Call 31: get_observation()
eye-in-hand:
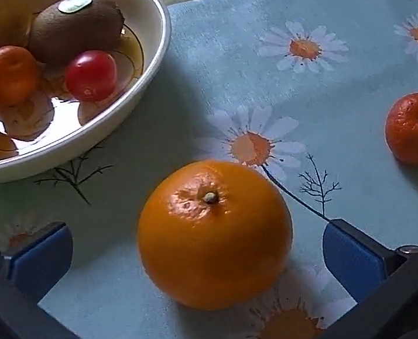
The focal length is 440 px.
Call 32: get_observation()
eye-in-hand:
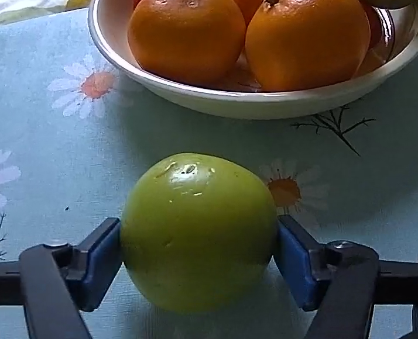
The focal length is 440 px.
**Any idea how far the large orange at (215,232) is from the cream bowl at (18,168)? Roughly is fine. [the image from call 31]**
Approx. 101 mm

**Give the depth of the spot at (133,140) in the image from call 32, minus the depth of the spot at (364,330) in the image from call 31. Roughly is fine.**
145 mm

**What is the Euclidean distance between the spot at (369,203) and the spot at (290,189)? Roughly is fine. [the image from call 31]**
Approx. 41 mm

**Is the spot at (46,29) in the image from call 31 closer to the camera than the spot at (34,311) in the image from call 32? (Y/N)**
N

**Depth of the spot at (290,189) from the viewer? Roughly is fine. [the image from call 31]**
Approx. 214 mm

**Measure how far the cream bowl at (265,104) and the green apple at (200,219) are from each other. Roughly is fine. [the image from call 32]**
Approx. 71 mm

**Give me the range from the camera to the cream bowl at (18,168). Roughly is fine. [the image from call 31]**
Approx. 189 mm

